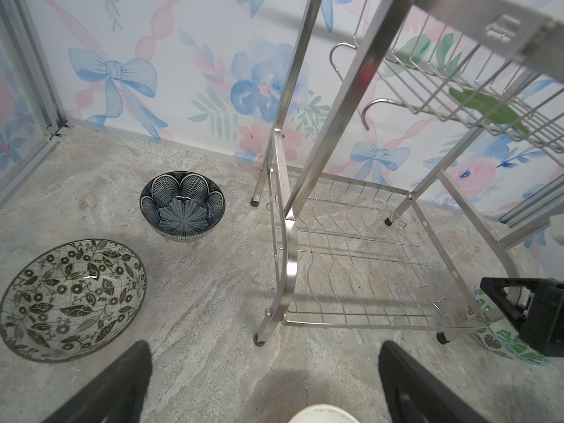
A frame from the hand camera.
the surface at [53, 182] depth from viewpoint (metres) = 0.345
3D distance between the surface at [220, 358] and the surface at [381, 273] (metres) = 0.315
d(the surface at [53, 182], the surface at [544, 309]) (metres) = 0.643
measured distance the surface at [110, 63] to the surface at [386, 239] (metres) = 0.613
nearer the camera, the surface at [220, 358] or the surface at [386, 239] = surface at [220, 358]
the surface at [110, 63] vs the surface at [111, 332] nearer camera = surface at [111, 332]
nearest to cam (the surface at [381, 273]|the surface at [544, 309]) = surface at [544, 309]
